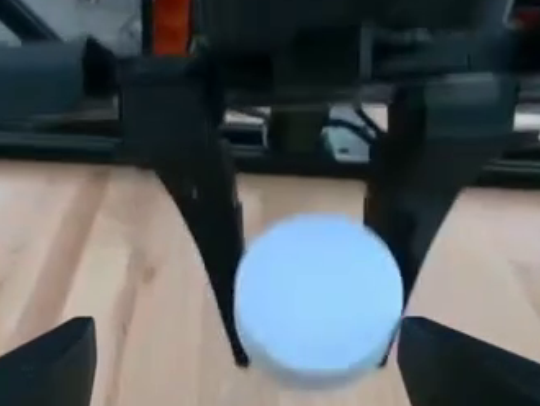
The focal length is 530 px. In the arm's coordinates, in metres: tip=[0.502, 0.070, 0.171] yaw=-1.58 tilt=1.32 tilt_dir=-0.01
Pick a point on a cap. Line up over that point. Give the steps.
Cap: at (318, 302)
Where the gripper would land: (245, 336)
Error right in the picture ≈ 0.015 m
Error up in the picture ≈ 0.006 m
Picture right, in the arm's axes = (cos(yaw), sin(yaw)) = (cos(-1.58), sin(-1.58)) = (-0.009, -1.000)
Picture up, in the arm's axes = (-sin(yaw), cos(yaw)) = (1.000, -0.009)
Move = error right · picture right + error up · picture up = 0.015 · (-0.009, -1.000) + 0.006 · (1.000, -0.009) = (0.006, -0.015) m
Target = tip + move = (0.502, 0.070) + (0.006, -0.015) = (0.508, 0.055) m
Distance to move = √(0.006² + (-0.015)²) = 0.016 m
Lined up to begin with (within 0.02 m)? 0.016 < 0.02, so yes
